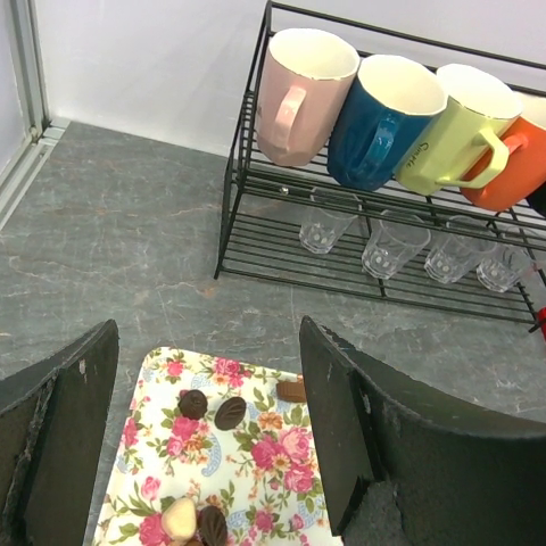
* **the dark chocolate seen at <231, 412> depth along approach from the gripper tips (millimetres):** 90
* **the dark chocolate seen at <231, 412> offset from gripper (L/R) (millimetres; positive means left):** -19
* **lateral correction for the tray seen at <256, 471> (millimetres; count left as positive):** -41
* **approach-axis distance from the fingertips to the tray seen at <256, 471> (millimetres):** 40
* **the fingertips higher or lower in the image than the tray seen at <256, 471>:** higher
